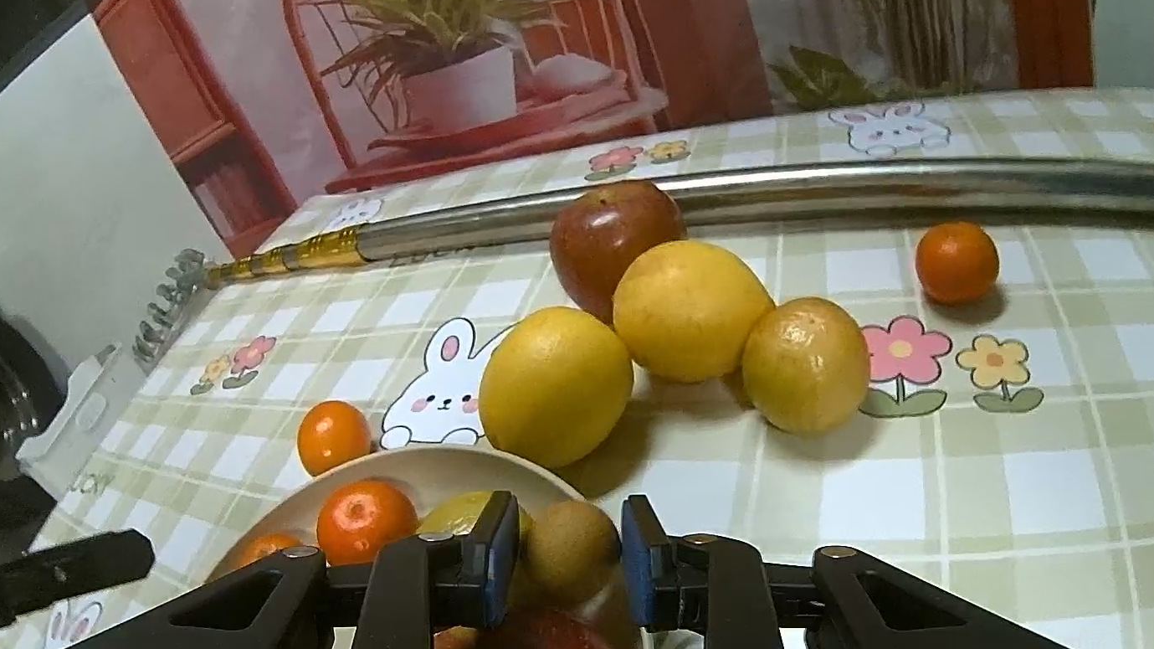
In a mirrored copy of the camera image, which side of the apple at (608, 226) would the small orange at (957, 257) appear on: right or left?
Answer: left
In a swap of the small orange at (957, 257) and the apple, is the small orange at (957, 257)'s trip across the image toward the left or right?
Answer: left
